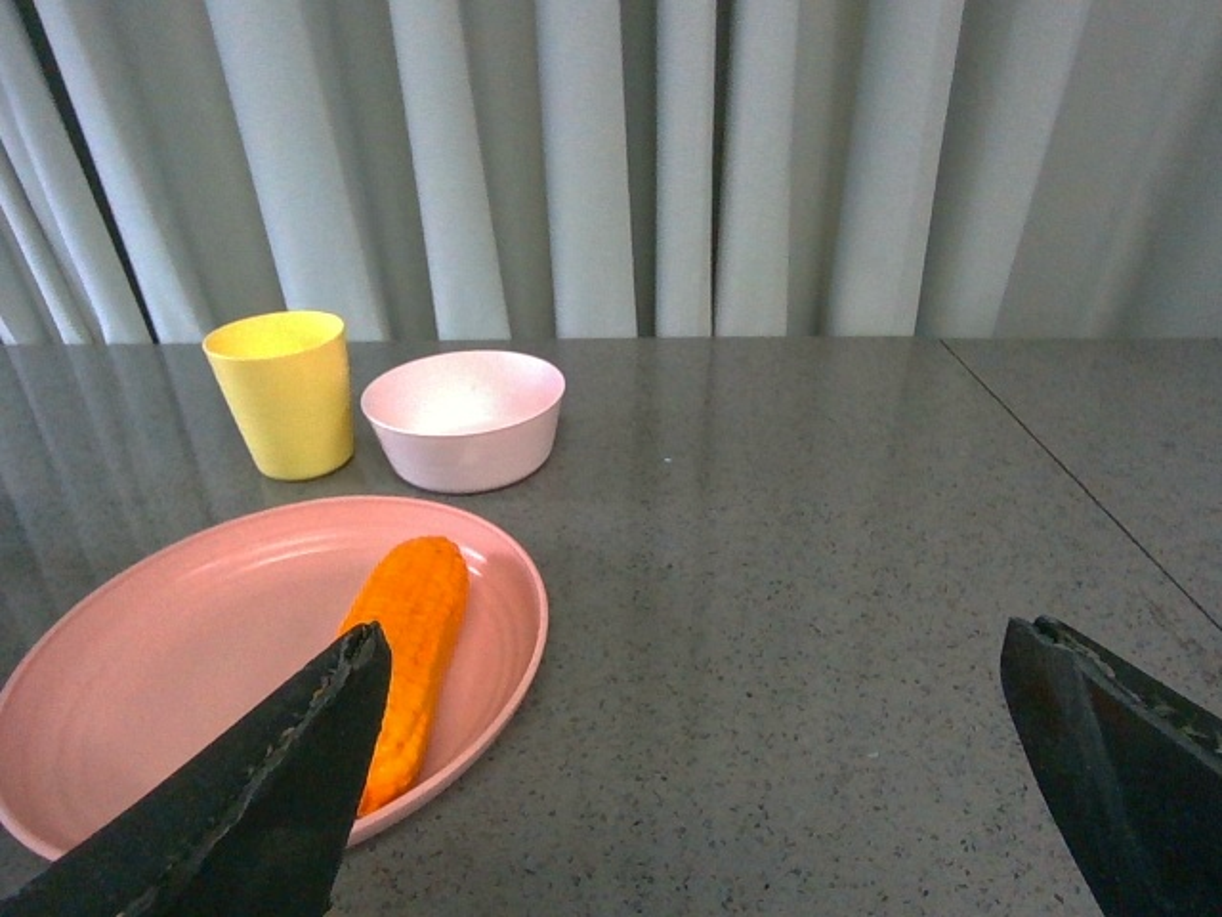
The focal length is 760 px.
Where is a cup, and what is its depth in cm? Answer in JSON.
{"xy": [277, 362], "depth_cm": 40.3}
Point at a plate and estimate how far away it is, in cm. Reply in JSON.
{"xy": [201, 629], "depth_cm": 33.3}
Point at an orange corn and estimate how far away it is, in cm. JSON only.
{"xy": [413, 593], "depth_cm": 30.4}
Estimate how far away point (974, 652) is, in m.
0.32
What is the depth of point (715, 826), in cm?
25.3
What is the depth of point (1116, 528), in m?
0.40
